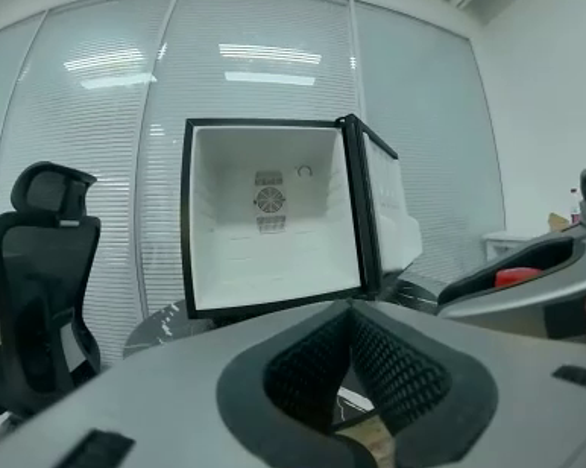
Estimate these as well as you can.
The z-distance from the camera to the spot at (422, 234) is 110.5cm.
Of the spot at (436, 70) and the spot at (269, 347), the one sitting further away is the spot at (436, 70).
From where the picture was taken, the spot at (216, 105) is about 98.7cm away.
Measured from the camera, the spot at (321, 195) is 76.0cm away.
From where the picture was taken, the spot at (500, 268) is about 11.3cm away.
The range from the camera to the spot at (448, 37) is 104.6cm.
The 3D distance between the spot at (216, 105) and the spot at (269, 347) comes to 116.7cm.
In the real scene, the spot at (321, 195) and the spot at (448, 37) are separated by 169.5cm, point to point.
